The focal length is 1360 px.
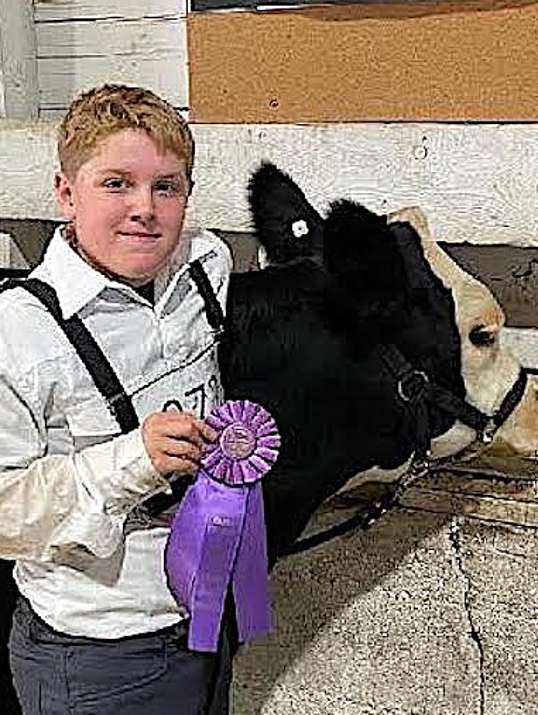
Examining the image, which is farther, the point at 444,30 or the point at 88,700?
the point at 444,30

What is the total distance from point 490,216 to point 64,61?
121cm

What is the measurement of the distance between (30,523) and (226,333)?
22.1 inches

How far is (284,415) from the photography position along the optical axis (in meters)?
2.24

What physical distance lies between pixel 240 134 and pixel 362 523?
818mm

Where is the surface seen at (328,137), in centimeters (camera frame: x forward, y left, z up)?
(265, -11, 43)

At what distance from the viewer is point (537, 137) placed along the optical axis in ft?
8.09

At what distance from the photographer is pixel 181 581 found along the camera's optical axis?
71.8 inches

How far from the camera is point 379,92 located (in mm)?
2653

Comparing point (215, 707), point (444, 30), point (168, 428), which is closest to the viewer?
point (168, 428)

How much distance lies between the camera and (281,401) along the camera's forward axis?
7.32 ft

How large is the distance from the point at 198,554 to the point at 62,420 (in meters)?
0.26

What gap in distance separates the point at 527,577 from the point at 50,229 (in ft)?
4.37

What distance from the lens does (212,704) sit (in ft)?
7.03

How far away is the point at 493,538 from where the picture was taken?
2700 millimetres

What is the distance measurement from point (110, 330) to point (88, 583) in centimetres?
36

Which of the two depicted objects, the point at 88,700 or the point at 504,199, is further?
the point at 504,199

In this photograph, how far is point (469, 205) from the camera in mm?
2549

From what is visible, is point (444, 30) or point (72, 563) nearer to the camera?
point (72, 563)

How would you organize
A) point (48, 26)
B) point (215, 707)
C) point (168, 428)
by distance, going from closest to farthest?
1. point (168, 428)
2. point (215, 707)
3. point (48, 26)

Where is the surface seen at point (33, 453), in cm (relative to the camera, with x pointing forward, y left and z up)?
(178, 31, -13)

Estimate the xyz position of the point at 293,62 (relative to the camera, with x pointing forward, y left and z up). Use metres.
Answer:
(2.73, -0.05, 0.59)

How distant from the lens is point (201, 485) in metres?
1.77
